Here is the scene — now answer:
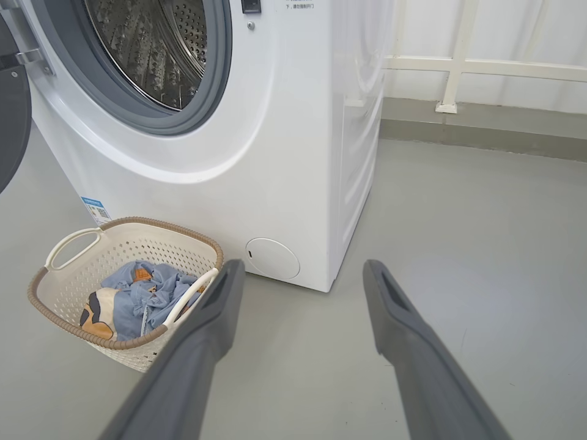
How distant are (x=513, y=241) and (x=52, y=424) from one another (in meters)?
0.890

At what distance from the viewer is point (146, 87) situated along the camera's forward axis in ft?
1.786

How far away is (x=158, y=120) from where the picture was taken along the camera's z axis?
46.8cm

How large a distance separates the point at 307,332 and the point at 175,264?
0.292 meters

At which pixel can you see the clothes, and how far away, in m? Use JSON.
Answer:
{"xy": [142, 297], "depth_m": 0.461}

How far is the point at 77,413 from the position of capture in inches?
17.05

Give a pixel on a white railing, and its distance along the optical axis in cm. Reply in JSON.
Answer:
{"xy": [514, 68], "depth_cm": 90.0}

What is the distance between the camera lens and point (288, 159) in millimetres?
400

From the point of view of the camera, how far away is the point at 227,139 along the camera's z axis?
43.7cm

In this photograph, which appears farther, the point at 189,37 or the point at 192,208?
the point at 189,37

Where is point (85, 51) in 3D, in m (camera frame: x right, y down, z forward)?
(-0.333, -0.269, 0.473)

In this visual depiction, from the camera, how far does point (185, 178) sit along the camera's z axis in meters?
0.509

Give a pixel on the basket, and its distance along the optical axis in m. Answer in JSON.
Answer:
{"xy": [68, 288], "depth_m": 0.514}

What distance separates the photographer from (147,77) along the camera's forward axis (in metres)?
0.562

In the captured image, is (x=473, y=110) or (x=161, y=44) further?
(x=473, y=110)

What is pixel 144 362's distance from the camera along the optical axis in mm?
405

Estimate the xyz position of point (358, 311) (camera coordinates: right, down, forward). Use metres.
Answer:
(0.114, 0.163, 0.541)

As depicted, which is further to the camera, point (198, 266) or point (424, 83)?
point (424, 83)

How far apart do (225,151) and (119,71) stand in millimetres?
264

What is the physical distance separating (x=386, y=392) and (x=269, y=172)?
35.3 cm
